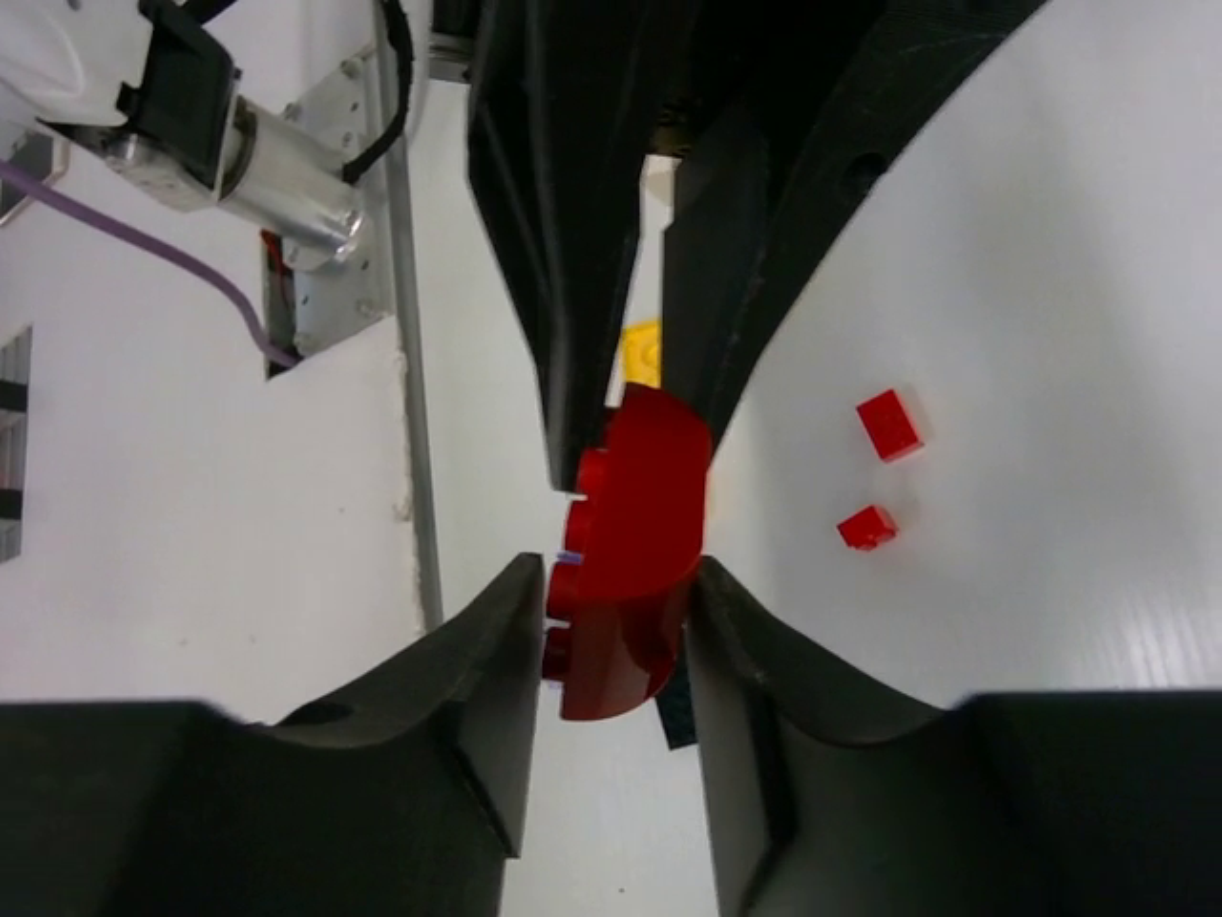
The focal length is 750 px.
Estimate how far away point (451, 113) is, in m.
0.460
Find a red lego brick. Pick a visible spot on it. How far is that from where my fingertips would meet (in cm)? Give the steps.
Where the fingertips would meet: pixel (610, 577), depth ≈ 14.9 cm
Red lego brick: pixel (888, 425), depth ≈ 28.6 cm
Forward = object depth - fingertip depth = 28.6 - 14.9 = 13.7 cm
Right of the fingertips ≈ 10.3 cm
Down from the fingertips ≈ -3.8 cm
Distance = sqrt(forward^2 + right^2 + down^2) = sqrt(13.7^2 + 10.3^2 + (-3.8)^2) = 17.6 cm
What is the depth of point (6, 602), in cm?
69.1
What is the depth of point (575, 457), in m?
0.154
